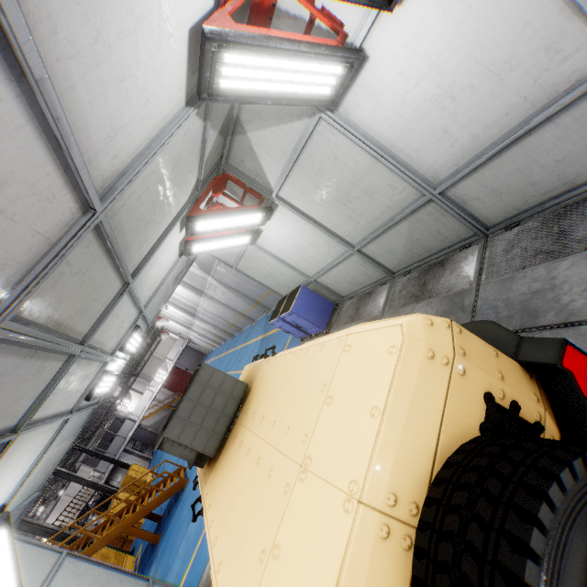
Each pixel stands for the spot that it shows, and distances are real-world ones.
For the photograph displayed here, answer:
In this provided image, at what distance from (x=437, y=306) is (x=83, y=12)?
464 centimetres

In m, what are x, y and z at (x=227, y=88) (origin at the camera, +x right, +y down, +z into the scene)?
(-0.63, -1.97, 2.82)

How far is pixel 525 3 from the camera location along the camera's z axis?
2.32m

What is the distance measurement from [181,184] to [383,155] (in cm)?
275

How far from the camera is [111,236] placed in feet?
9.16

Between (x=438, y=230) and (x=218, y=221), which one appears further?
(x=218, y=221)

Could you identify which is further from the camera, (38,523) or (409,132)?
(38,523)

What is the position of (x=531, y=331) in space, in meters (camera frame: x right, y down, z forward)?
(2.41, 0.39, 2.97)

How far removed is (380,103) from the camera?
337cm

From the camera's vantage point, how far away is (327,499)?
4.00 ft

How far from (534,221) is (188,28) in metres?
4.20

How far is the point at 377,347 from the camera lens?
1484 millimetres

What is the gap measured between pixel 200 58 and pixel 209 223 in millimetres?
3082

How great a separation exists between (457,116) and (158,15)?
294 cm

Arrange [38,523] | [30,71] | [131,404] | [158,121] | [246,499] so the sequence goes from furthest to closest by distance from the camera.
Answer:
1. [131,404]
2. [38,523]
3. [158,121]
4. [246,499]
5. [30,71]

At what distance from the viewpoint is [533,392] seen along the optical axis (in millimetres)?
1578

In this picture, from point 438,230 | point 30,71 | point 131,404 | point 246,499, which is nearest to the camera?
point 30,71

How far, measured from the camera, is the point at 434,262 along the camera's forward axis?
508cm

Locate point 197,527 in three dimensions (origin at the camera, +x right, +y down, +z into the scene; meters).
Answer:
(-3.06, 7.49, 9.38)

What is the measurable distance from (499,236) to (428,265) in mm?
1258

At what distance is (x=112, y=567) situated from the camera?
6.27m

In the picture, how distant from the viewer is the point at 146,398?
38.0 metres

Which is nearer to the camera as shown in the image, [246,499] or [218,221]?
[246,499]
